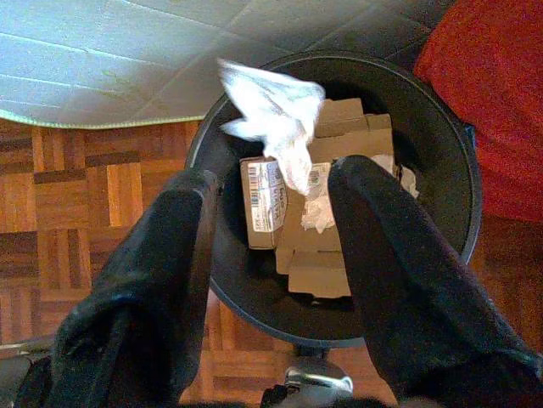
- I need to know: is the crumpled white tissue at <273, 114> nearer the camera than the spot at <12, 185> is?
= yes
